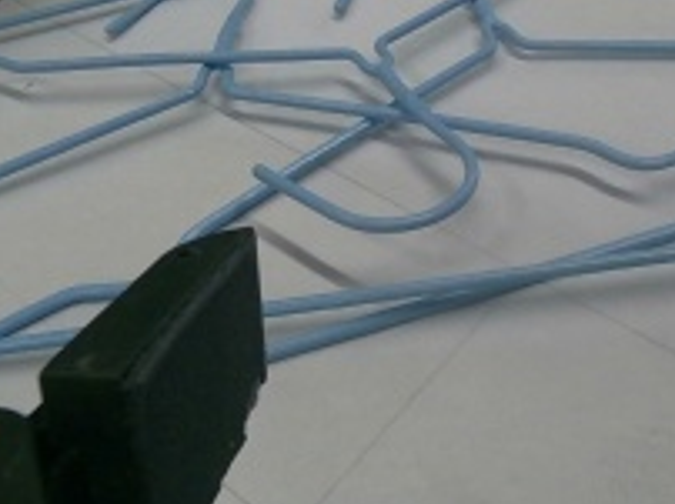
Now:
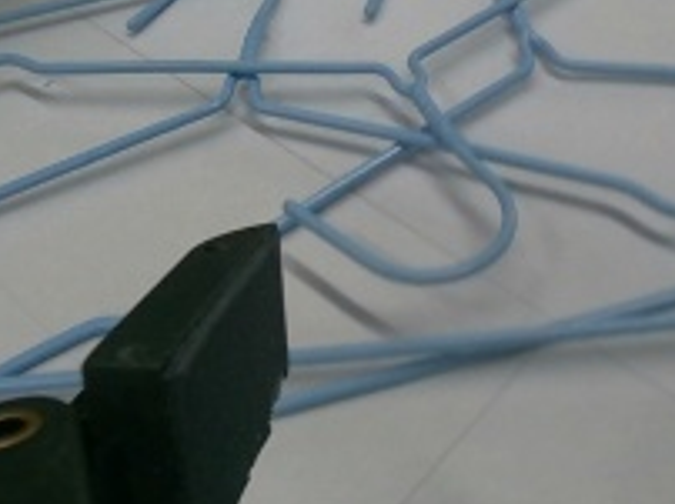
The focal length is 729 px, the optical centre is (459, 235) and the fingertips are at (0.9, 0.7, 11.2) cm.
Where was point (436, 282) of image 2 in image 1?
[400, 230]
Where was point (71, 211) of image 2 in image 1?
[49, 195]
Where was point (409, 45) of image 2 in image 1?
[376, 32]
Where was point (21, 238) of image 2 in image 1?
out of view
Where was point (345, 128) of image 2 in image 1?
[316, 108]
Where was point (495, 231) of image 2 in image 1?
[457, 187]
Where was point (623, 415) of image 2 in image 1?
[590, 352]
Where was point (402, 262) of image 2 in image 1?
[370, 217]
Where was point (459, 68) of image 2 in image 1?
[425, 53]
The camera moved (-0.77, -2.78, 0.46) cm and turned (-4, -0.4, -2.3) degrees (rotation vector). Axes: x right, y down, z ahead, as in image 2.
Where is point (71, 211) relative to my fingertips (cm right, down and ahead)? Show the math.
In image 1: (49, 195)
Lens distortion: small
Without the rotation = (49, 195) rotated by (4, 0.4, 2.3) degrees = (56, 128)
Disparity in y = 128 − 211 = -83 px
Pixels from centre = 128 − 235 = -107 px
Depth = (focal length × move down − pixels from centre × move ahead) ÷ disparity = (729 × (-2.78) − (-107) × 0.46) ÷ (-83) = (-2026.62 − (-49.22)) ÷ (-83) = -1977.4 ÷ (-83) = 23.8 cm
Right of the camera = (x − centre x) × depth ÷ focal length = (71 − 459) × 23.8 ÷ 729 = -12.7 cm
Down from the camera = (y − centre y) × depth ÷ focal length = (211 − 235) × 23.8 ÷ 729 = -0.8 cm
Offset = (right, down, depth) − fingertips = (-12.7, -0.8, 23.8) − (0.9, 0.7, 11.2) = (-13.6, -1.5, 12.6) cm
Would closing now pinch that exact spot? no
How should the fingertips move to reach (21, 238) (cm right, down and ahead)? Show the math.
In image 1: out of view, so can't triangulate
Depth by eye ≈ 22.8 cm
Right of the camera = (x − centre x) × depth ÷ focal length = (21 − 459) × 22.8 ÷ 729 = -13.7 cm
Down from the camera = (y − centre y) × depth ÷ focal length = (238 − 235) × 22.8 ÷ 729 = 0.1 cm
Offset = (right, down, depth) − fingertips = (-13.7, 0.1, 22.8) − (0.9, 0.7, 11.2) = (-14.6, -0.6, 11.6) cm
Would closing now pinch that exact spot? no
